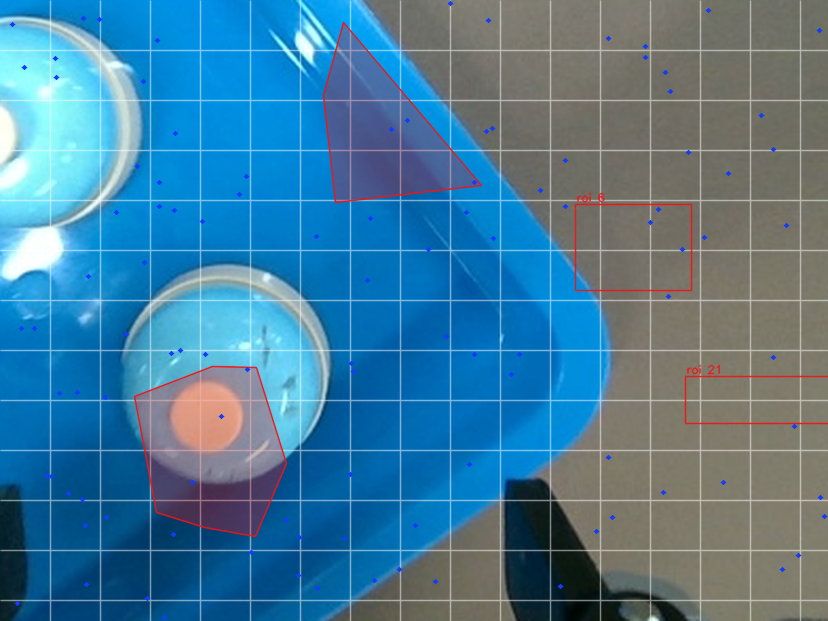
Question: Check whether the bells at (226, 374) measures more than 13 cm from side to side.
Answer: nope

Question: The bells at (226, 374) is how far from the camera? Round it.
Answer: 23 cm

